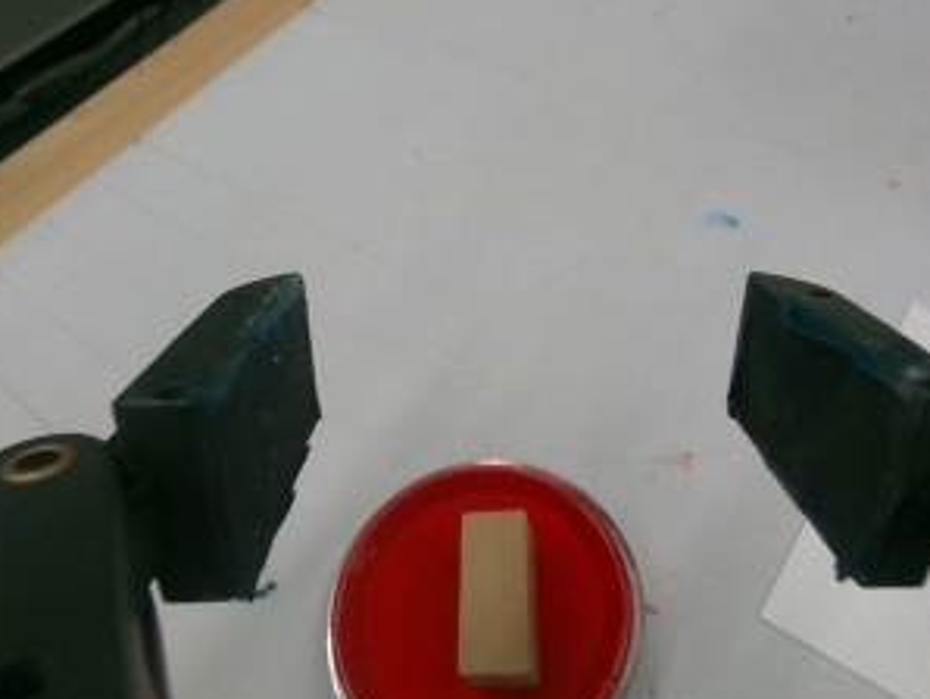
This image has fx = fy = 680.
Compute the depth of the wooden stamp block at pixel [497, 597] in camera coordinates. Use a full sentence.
The depth of the wooden stamp block at pixel [497, 597] is 14.5 cm.
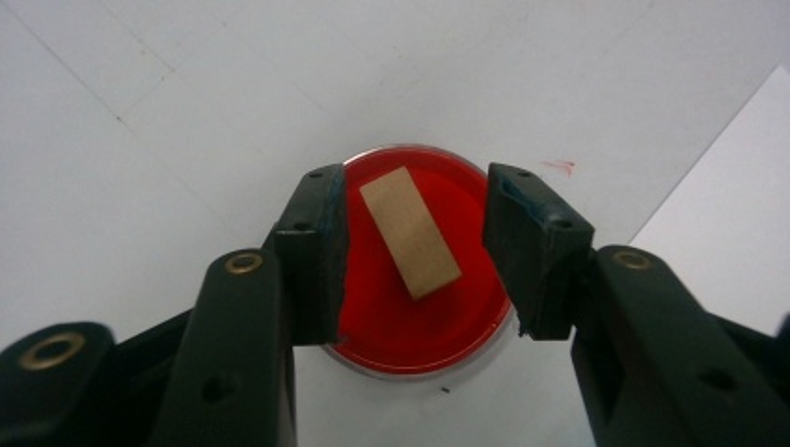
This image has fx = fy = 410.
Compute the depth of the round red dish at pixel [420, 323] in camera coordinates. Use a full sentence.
The depth of the round red dish at pixel [420, 323] is 13.0 cm.
